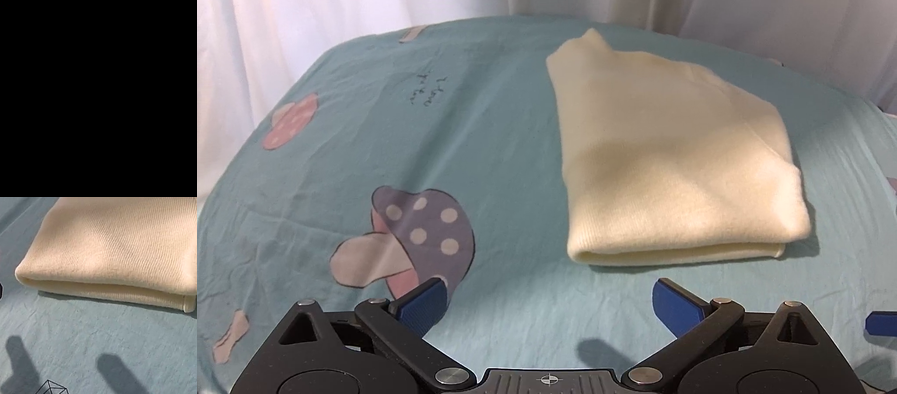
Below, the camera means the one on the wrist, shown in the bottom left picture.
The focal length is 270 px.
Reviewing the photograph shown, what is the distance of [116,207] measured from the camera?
0.26 metres

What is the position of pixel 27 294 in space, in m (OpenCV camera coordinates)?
(-0.079, -0.002, 0.294)

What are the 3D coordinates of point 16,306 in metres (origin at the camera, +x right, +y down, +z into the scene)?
(-0.091, 0.010, 0.290)

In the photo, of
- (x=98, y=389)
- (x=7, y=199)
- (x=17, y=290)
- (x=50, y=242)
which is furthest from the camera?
(x=7, y=199)

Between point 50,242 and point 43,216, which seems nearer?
point 50,242

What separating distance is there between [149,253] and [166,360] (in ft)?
0.30

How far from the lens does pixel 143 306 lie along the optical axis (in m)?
0.24

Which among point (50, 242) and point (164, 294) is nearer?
point (164, 294)

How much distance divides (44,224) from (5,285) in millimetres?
87

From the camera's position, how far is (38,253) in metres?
0.27

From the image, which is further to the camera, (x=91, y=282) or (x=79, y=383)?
(x=91, y=282)

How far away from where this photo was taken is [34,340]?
254mm

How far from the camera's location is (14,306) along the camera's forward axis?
0.955 ft

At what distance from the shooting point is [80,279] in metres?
0.24

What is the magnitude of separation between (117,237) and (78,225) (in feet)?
0.15

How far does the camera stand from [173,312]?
225 millimetres

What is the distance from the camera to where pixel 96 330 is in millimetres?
238

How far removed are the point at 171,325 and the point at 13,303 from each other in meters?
0.17

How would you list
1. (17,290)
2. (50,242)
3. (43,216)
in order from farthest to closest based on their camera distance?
1. (43,216)
2. (17,290)
3. (50,242)

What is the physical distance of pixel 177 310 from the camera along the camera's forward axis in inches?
8.83

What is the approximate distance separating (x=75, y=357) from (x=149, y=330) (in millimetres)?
66

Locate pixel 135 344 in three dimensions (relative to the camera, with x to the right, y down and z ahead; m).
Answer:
(0.030, 0.040, 0.218)
